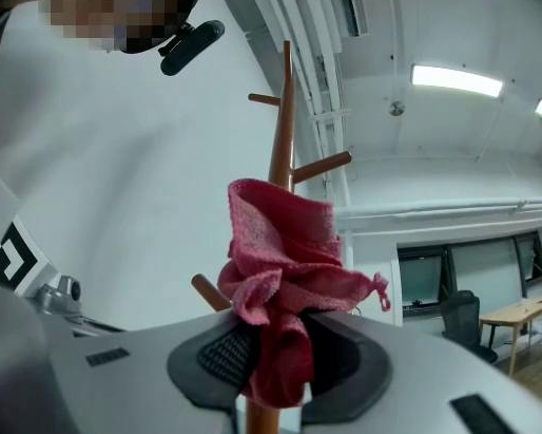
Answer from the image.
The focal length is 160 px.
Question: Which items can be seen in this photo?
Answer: Pink cloth, gripper, wooden rack, chair, table, windows, ceiling light

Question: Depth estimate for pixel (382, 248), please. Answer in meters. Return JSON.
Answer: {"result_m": 1.624}

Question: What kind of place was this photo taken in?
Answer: It is an indoor room with white walls, exposed ceiling pipes and office-like furniture.

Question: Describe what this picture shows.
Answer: A gripper with dark fingertips holds a crumpled pink cloth in front of a wooden stand with pegs, in a white-walled room.

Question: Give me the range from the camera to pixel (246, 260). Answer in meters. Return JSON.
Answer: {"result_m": 0.083}

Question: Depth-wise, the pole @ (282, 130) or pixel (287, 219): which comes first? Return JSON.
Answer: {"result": "pixel (287, 219)"}

